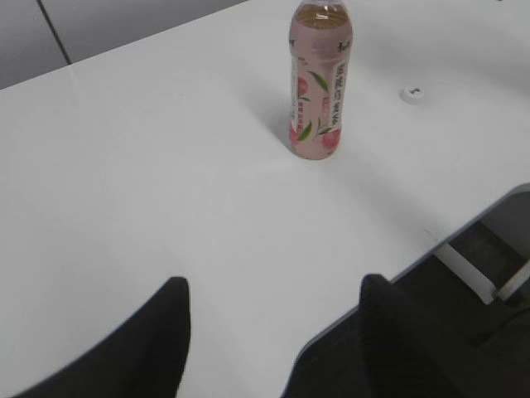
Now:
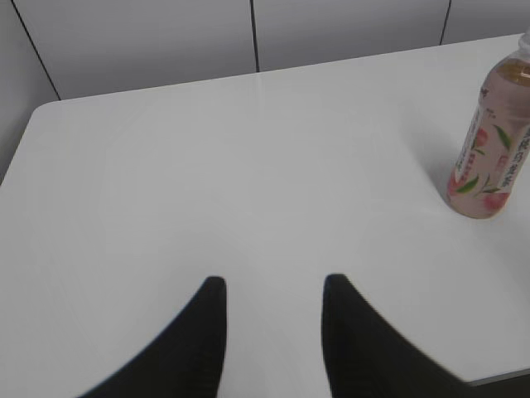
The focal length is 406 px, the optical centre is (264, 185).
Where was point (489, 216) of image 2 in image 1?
[331, 154]
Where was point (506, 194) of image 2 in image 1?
[338, 130]
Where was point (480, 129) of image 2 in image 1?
[299, 78]
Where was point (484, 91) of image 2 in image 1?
[291, 41]
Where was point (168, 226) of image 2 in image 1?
[10, 272]
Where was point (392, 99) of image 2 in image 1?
[219, 64]
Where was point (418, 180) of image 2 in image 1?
[263, 138]
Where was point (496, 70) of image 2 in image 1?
[296, 19]
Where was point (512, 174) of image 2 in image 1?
[337, 112]
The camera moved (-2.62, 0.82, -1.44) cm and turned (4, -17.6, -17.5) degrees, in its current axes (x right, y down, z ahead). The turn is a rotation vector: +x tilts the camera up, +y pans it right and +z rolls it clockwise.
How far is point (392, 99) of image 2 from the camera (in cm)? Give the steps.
Same point in image 1: (219, 64)
Lens distortion: small
Without the rotation = (219, 64) rotated by (-4, 17.6, 17.5) degrees = (378, 103)
Parallax in x = 378 - 392 = -14 px
Pixels from centre = 378 - 264 = 114 px
Depth = (focal length × move right - pixels from centre × move ahead) / parallax = (406 × (-2.62) - 114 × (-1.44)) / (-14) = (-1063.72 - (-164.16)) / (-14) = -899.56 / (-14) = 64.3 cm
